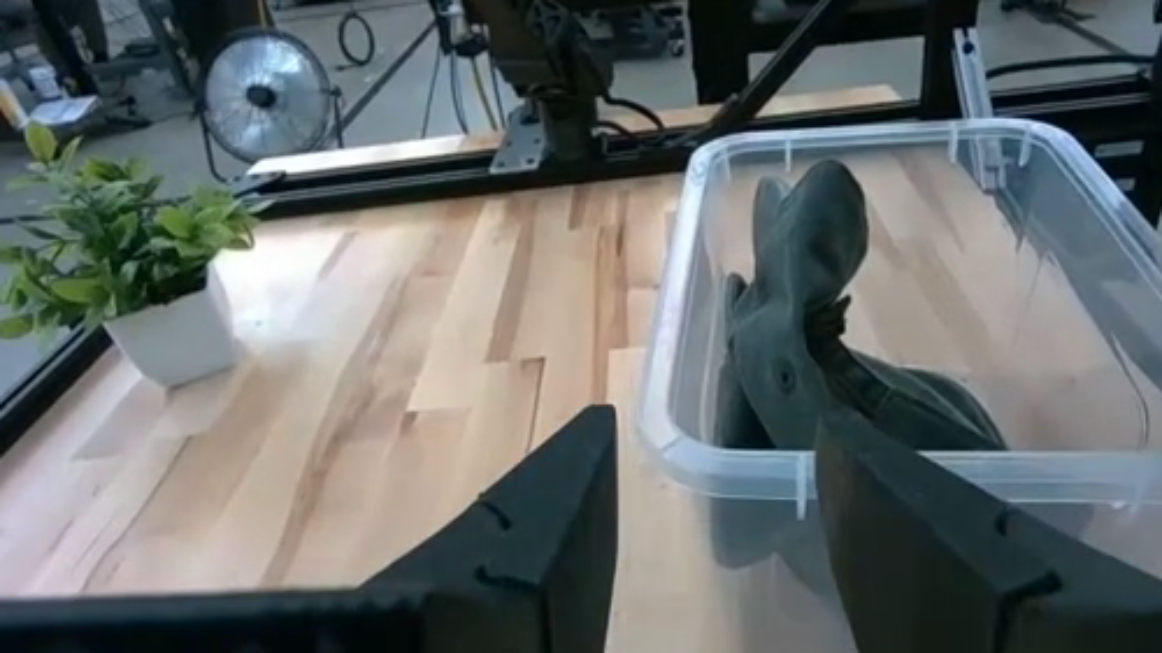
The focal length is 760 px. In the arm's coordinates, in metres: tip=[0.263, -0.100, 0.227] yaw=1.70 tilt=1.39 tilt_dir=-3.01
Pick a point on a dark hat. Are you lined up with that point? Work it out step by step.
Dark hat: pixel (823, 328)
Spot straight below the gripper: below the picture
Offset right in the picture ≈ 0.047 m
Offset up in the picture ≈ 0.147 m
Picture right, in the arm's axes = (cos(yaw), sin(yaw)) = (cos(1.70), sin(1.70)) = (-0.129, 0.992)
Picture up, in the arm's axes = (-sin(yaw), cos(yaw)) = (-0.992, -0.129)
Move = offset right × picture right + offset up × picture up = 0.047 × (-0.129, 0.992) + 0.147 × (-0.992, -0.129) = (-0.152, 0.028) m
New position = tip + move = (0.263, -0.100) + (-0.152, 0.028) = (0.111, -0.072) m
Distance to move = √((-0.152)² + 0.028²) = 0.155 m
Lined up (within 0.02 m)? 0.155 ≥ 0.02, so no
